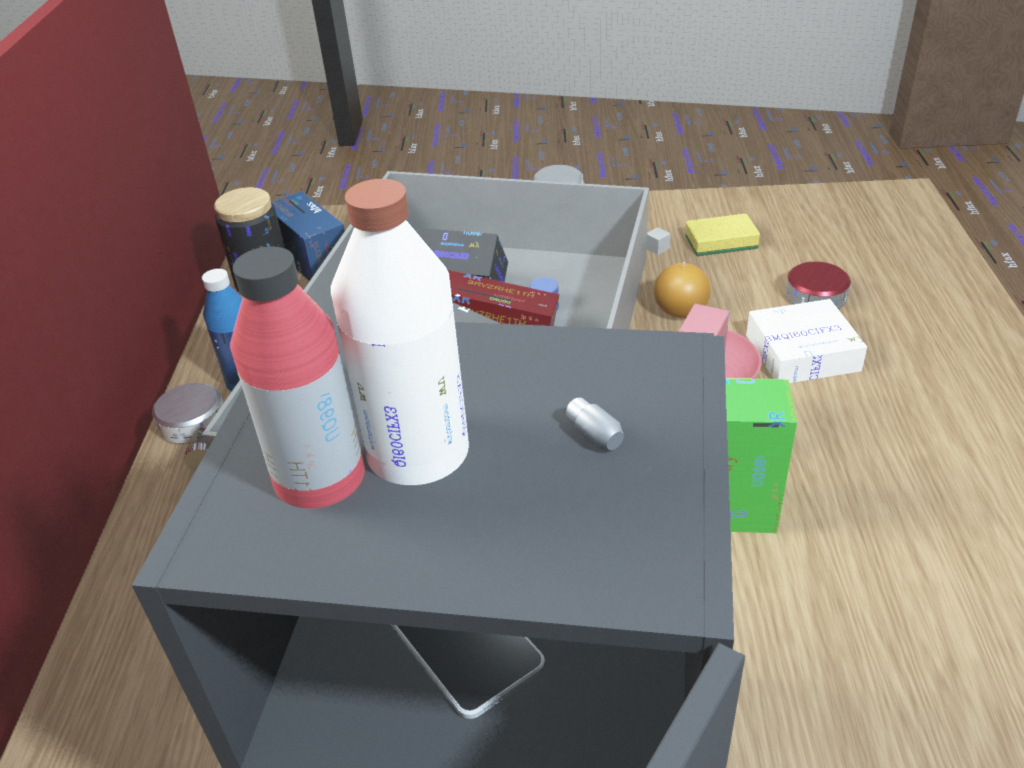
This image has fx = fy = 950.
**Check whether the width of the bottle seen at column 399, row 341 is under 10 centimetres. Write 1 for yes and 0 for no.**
1

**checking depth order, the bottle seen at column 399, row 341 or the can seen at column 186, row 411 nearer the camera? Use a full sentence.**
The bottle seen at column 399, row 341 and the can seen at column 186, row 411 differ in depth, and the closer of them is the bottle.

